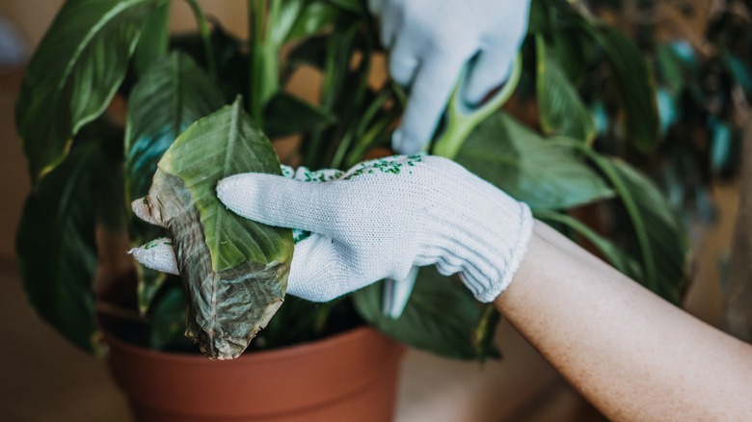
Q: Guess the length of the white gardening glove located at x=387, y=224.
Options: 32 cm | 21 cm
A: 21 cm
Q: Would a ruler show the damaged leaf located at x=219, y=235 as wider than 6 cm?
Options: Yes | No
A: Yes
Q: Looking at this photo, is the pot rim or the white gardening glove located at x=387, y=224 farther from where the picture was taken?
Options: the white gardening glove | the pot rim
A: the pot rim
Q: Depth of the damaged leaf located at x=219, y=235 from the viewer?
Options: 224 cm | 52 cm | 467 cm | 108 cm
A: 52 cm
Q: How long is the pot rim, measured along its longest visible side?
Options: 35 cm | 19 cm
A: 19 cm
Q: Give me the range from the camera to the glove cuff.
Options: 26 cm | 56 cm
A: 56 cm
